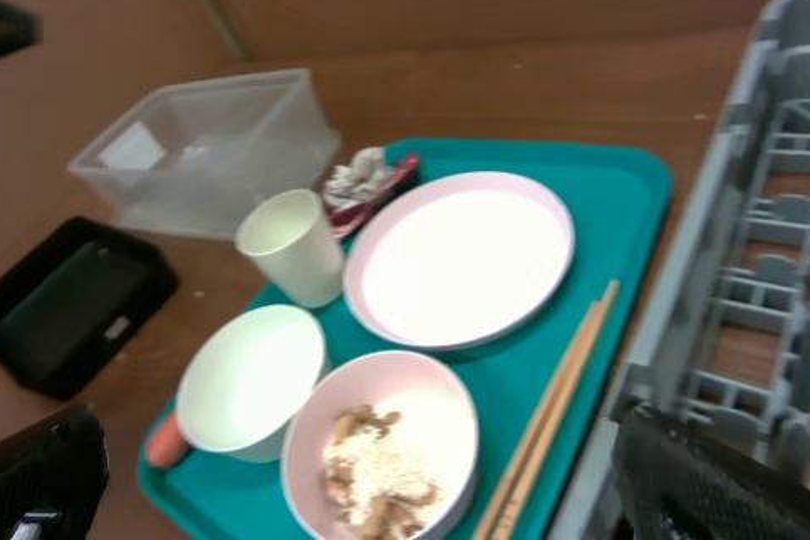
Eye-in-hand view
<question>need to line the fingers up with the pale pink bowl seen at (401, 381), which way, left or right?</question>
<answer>Right</answer>
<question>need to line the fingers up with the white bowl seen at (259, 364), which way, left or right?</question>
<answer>Left</answer>
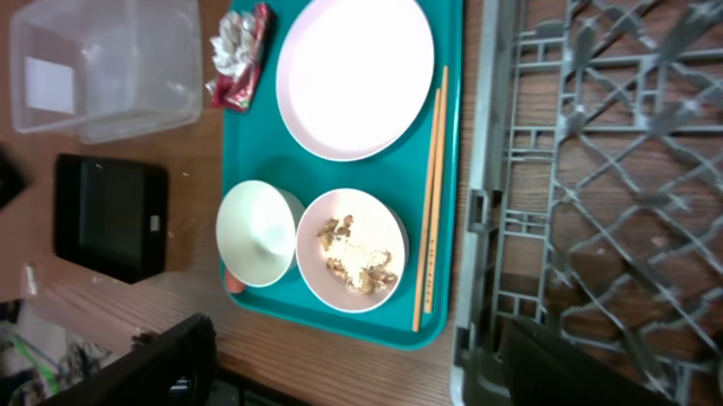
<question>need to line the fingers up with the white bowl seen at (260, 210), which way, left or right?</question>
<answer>Left</answer>
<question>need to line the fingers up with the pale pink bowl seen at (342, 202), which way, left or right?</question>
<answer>Left</answer>
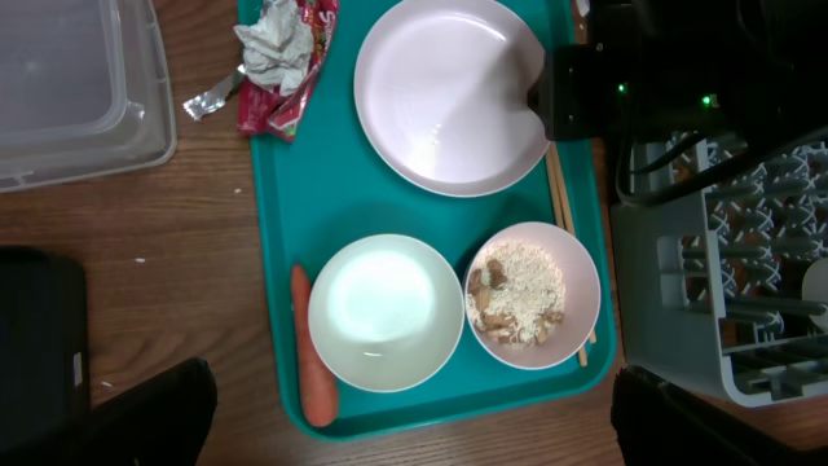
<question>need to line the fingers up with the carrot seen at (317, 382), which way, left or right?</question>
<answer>Left</answer>
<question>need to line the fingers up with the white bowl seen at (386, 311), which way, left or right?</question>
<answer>Left</answer>
